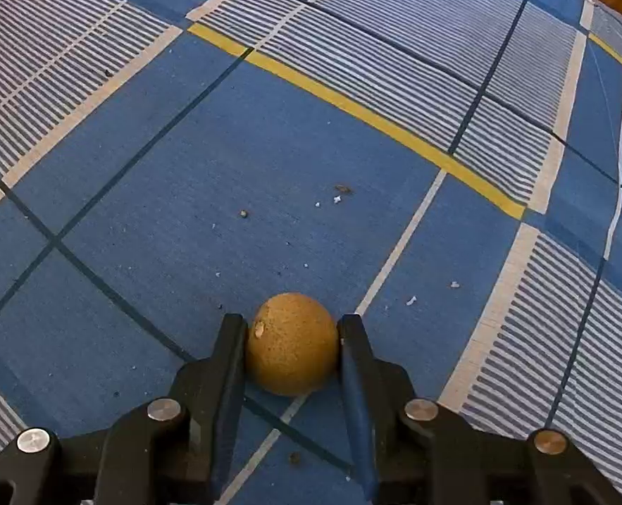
> camera to pixel column 353, row 478 distance pls
Use centimetres.
11.2
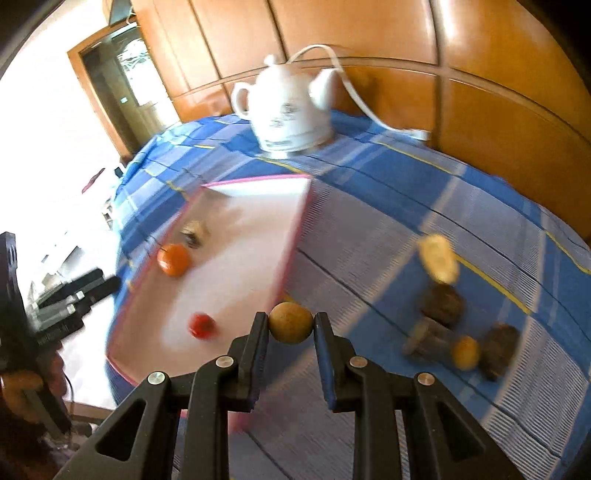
> camera to pixel column 136, row 195 distance pls
Use centimetres.
51.2
